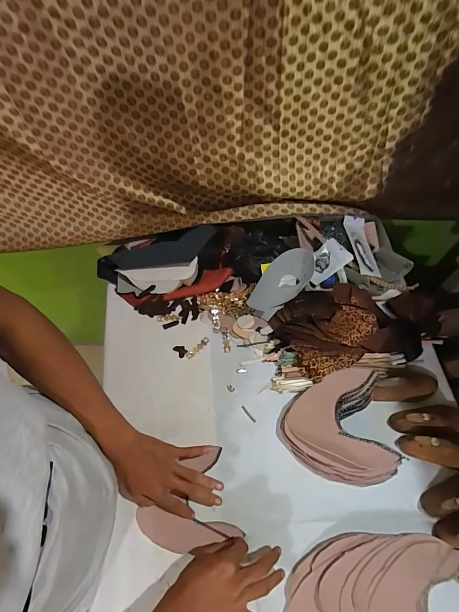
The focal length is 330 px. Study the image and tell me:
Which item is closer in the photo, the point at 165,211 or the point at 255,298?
the point at 255,298

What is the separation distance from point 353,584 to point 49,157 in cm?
92.8

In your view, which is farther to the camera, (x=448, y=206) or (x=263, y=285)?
(x=448, y=206)

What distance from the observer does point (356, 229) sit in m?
0.79

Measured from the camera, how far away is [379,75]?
60.8 cm

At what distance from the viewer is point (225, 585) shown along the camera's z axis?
1.357ft

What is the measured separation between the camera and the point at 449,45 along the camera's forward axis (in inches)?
22.46

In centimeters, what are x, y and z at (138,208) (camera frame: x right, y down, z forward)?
(-23.7, -24.5, 83.2)

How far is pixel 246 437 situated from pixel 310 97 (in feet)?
2.09

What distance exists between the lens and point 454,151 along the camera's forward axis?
2.395 feet

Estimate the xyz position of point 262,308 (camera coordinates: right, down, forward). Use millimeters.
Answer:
(66, 9, 711)

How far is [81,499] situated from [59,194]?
69.6 cm

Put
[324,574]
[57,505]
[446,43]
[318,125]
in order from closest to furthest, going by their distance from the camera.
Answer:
[57,505], [324,574], [446,43], [318,125]

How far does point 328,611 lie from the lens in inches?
18.10

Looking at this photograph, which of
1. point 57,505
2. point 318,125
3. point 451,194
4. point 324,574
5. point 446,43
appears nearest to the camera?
point 57,505

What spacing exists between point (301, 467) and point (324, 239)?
0.49 m

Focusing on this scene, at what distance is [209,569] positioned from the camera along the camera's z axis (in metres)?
0.42

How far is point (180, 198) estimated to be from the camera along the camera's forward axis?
822 millimetres

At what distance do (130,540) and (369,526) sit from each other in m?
0.40

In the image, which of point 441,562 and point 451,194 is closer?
point 441,562

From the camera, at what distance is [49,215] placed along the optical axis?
2.722 feet

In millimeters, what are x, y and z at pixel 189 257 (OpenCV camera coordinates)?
(-96, -108, 753)

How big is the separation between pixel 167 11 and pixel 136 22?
0.05 metres
